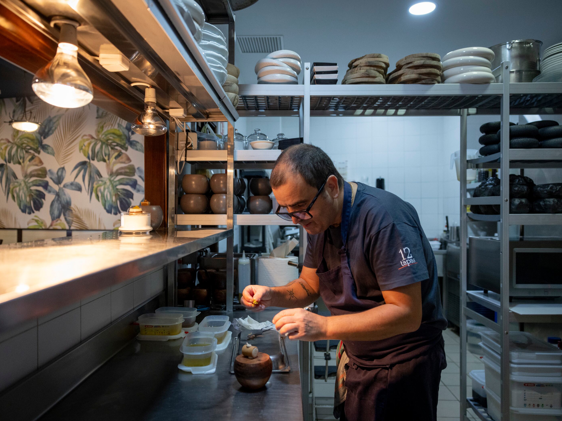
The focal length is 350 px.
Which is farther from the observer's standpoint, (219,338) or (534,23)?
(534,23)

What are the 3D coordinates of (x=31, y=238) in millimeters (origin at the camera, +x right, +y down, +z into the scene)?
(-2381, 265, 3260)

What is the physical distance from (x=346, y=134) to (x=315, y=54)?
221 centimetres

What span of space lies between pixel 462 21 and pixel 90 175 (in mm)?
3725

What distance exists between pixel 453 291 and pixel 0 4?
4.97 metres

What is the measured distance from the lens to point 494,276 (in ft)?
8.09

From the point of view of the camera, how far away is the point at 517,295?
2386 millimetres

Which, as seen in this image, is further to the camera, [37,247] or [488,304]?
[488,304]

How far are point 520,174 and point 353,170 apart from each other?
2.84 meters

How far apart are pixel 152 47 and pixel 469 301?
2779mm

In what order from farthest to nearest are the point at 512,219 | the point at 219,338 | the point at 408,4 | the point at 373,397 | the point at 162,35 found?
the point at 408,4 → the point at 512,219 → the point at 219,338 → the point at 373,397 → the point at 162,35

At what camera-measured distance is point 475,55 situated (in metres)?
2.42

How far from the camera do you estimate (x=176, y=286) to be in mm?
2320

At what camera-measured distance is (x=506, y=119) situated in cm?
235

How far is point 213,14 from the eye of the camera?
2483 millimetres

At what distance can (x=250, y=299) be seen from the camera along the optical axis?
60.3 inches

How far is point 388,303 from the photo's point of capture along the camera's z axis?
1262 millimetres

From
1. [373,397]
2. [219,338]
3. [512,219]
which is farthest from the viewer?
[512,219]

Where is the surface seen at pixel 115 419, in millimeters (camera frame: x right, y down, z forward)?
(-520, 655, 1081)

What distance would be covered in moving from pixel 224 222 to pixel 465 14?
2901mm

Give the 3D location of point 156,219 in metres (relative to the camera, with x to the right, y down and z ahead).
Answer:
(-0.70, 0.05, 1.93)

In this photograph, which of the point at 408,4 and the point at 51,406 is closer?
the point at 51,406

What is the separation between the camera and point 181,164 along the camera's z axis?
2288 mm
